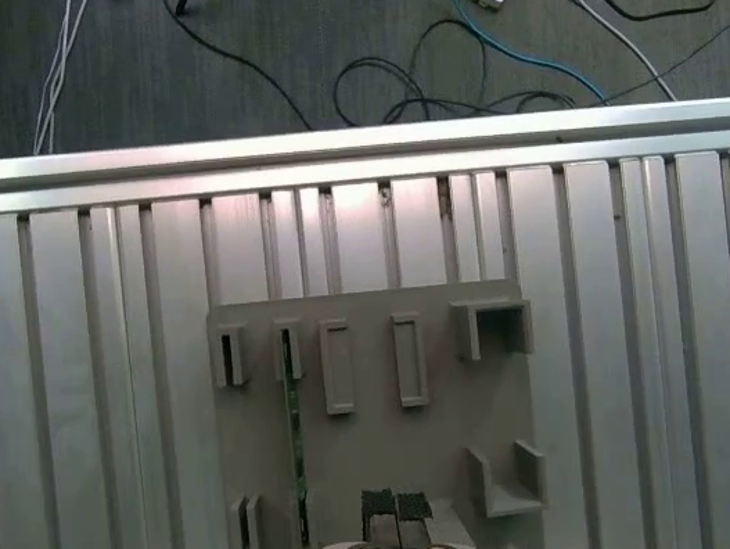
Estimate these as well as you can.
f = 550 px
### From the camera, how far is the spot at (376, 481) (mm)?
350 mm.

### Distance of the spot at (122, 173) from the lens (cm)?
36.5 cm.

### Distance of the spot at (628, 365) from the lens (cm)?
37.3 cm.

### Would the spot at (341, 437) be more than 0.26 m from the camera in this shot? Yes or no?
Yes.

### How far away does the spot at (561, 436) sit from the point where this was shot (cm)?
36.6 cm.

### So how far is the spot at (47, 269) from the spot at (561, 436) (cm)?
36.0 cm.

